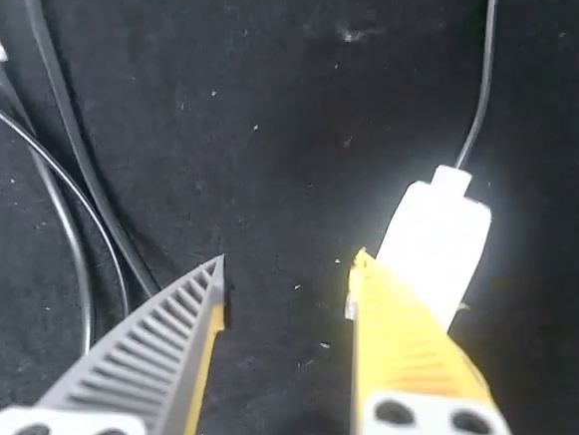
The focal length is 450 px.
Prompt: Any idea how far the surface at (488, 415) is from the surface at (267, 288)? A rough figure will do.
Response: The surface at (488, 415) and the surface at (267, 288) are 10 centimetres apart.

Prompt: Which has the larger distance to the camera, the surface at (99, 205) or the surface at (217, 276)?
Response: Looking at the surface at (99, 205) and the surface at (217, 276), the one further back is the surface at (99, 205).

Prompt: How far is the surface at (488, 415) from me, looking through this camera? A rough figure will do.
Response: The camera's distance to the surface at (488, 415) comes out to 8 centimetres.

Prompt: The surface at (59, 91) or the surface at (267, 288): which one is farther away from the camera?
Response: For the surface at (59, 91) versus the surface at (267, 288), the deeper object is the surface at (267, 288).

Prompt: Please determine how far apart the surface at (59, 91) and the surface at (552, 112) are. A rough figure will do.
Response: The surface at (552, 112) lies at a distance from the surface at (59, 91) of about 16 centimetres.

